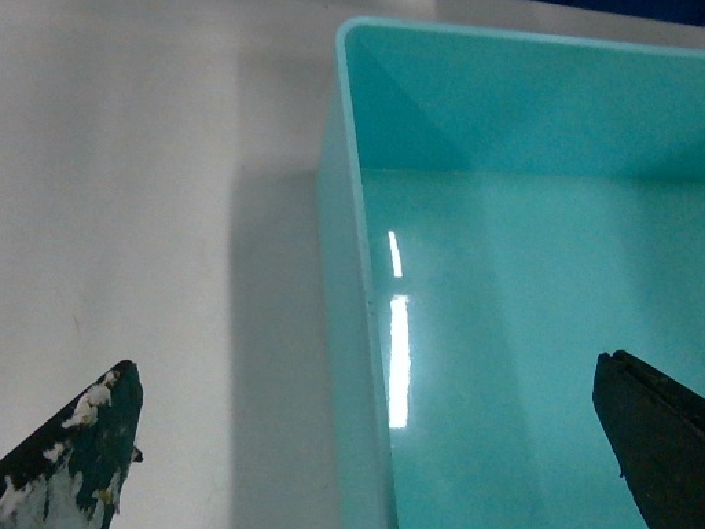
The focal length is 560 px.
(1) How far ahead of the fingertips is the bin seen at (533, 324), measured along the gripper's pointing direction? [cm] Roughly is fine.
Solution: approximately 15 cm
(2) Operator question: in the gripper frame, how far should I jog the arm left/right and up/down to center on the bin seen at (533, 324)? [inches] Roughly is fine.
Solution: right: 4 in, then down: 4 in
